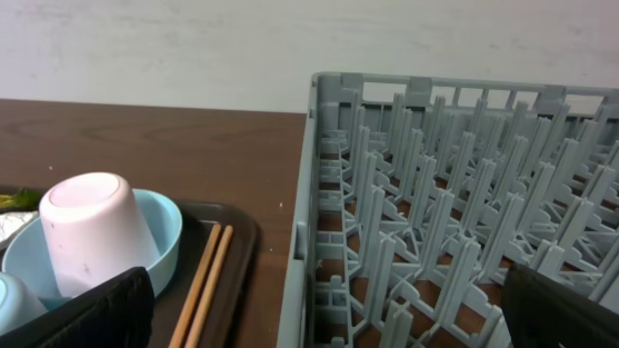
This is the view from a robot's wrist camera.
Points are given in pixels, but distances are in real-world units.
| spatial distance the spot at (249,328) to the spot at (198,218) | 138 millimeters. |
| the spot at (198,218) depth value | 370 millimeters. |
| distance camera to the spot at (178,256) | 326 millimeters. |
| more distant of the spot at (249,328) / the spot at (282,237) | The spot at (282,237). |
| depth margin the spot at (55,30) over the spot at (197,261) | 240 millimeters. |
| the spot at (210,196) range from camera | 407 millimeters. |
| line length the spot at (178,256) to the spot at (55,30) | 470 millimeters. |
